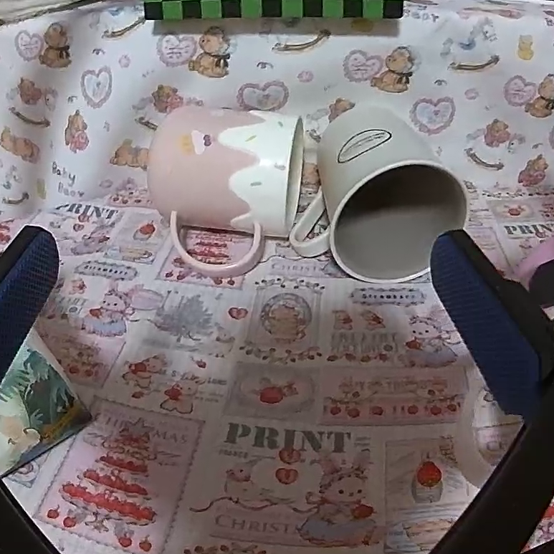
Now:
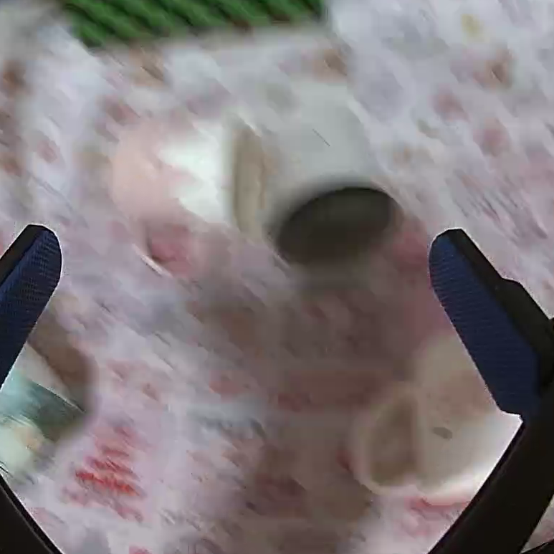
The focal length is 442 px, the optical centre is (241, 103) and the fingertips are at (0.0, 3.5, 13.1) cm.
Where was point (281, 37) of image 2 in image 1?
[349, 37]
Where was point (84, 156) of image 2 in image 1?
[115, 142]
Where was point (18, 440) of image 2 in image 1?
[4, 432]
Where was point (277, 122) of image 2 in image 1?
[331, 126]
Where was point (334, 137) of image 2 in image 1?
[398, 135]
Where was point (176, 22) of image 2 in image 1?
[251, 5]
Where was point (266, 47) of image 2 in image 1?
[333, 46]
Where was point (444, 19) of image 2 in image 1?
[502, 38]
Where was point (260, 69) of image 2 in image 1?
[323, 68]
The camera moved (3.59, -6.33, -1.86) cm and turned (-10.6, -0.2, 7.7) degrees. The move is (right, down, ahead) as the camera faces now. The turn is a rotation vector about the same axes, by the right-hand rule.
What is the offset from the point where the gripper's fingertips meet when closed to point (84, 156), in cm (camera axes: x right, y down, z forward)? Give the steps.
Same point in image 1: (115, 142)
Lens distortion: small
Without the rotation = (115, 142) rotated by (10.6, 0.2, -7.7) degrees = (118, 77)
Disparity in y = 77 - 156 = -79 px
Pixels from centre = 77 - 103 = -26 px
Depth = (focal length * move down - pixels from centre * move ahead) / disparity = (442 * (-6.33) - (-26) * (-1.86)) / (-79) = (-2797.86 - 48.36) / (-79) = -2846.22 / (-79) = 36.0 cm
Right of the camera ≈ -13.5 cm
Down from the camera ≈ 4.6 cm
Offset = (right, down, depth) - fingertips = (-13.5, 4.6, 36.0) - (0.0, 3.5, 13.1) = (-13.5, 1.1, 22.9) cm
Between the fingers? no
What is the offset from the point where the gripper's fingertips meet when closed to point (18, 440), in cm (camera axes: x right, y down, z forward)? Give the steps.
Same point in image 1: (4, 432)
Lens distortion: too large to triangulate
Depth by eye ≈ 16.8 cm
Right of the camera ≈ -12.4 cm
Down from the camera ≈ 18.8 cm
Offset = (right, down, depth) - fingertips = (-12.4, 18.8, 16.8) - (0.0, 3.5, 13.1) = (-12.4, 15.3, 3.7) cm
Between the fingers? no
